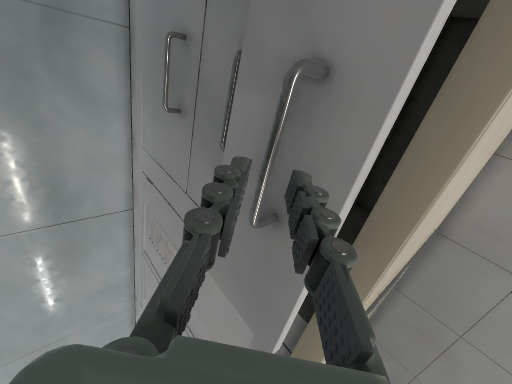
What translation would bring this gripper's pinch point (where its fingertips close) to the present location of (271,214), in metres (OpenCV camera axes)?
(0.008, 0.023, 0.095)

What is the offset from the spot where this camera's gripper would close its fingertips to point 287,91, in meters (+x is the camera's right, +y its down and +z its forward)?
(0.014, -0.069, 0.016)

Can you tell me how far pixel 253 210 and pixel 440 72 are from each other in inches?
22.05

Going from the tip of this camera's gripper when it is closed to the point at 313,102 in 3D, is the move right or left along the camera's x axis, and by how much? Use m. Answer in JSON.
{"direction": "right", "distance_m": 0.039}

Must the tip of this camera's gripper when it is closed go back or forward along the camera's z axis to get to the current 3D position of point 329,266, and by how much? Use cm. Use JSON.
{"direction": "back", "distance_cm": 5.9}

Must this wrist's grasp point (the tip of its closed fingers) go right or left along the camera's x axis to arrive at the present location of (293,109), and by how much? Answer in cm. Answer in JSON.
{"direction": "right", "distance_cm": 2.5}

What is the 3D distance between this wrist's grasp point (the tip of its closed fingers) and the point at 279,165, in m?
0.089

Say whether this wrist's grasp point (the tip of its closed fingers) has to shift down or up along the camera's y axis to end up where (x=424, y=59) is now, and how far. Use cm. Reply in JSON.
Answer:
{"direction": "up", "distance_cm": 8.1}

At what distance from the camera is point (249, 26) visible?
231 millimetres

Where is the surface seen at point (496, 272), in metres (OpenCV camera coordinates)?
(0.634, 0.212, 0.631)

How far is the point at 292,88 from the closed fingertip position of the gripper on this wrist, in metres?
0.075

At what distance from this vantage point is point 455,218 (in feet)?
2.213

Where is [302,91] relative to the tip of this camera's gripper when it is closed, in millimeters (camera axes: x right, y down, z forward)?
(31, -84, 51)

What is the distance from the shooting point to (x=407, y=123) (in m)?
0.567

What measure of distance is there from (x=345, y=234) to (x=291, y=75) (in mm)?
457

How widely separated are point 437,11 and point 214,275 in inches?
14.55

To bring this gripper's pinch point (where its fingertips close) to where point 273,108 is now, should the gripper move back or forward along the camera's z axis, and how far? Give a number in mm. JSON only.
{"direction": "forward", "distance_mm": 77}

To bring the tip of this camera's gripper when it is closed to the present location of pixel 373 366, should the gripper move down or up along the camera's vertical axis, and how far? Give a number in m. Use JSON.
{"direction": "down", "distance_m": 0.048}

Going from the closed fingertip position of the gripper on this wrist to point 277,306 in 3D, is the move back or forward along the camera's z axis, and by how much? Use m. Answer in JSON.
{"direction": "forward", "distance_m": 0.123}

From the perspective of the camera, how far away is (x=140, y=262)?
3.296 ft
